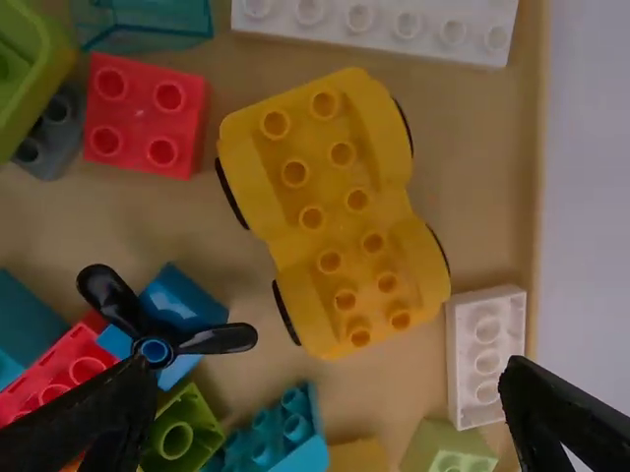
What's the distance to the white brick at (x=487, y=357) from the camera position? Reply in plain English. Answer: The depth is 6.7 inches.
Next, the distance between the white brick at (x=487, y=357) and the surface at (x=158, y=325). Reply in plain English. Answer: About 5.4 inches apart.
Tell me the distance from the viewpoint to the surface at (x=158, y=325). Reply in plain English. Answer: It's roughly 5.2 inches from the lens.
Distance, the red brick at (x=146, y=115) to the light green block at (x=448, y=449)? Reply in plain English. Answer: Approximately 7.1 inches.
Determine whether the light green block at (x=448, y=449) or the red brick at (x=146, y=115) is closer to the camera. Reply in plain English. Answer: It looks like the red brick is nearer.
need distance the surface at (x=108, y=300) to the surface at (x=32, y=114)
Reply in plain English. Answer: About 2.3 inches apart.
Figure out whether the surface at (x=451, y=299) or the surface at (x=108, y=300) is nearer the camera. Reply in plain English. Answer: The surface at (x=108, y=300) is closer to the camera.
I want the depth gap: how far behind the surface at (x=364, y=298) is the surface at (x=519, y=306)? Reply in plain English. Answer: 0.9 inches behind.
